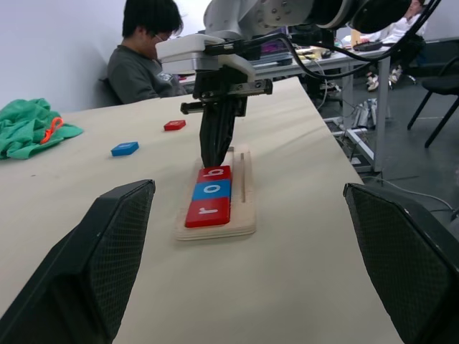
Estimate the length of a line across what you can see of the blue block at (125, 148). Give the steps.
True span ~ 3.6 cm
Endpoints: (111, 150), (137, 147)
Span in the image = sqrt((137 - 111)**2 + (150 - 147)**2) = 26 px
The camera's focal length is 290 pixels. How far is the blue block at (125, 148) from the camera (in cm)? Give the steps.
Distance from the camera = focal length * true span / span in the image = 290 * 3.6 / 26 = 40.2 cm
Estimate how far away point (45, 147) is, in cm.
49.6
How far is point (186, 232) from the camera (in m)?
0.192
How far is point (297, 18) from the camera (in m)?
0.274
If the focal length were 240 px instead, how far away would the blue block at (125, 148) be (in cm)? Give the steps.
Distance from the camera = focal length * true span / span in the image = 240 * 3.6 / 26 = 33.2 cm
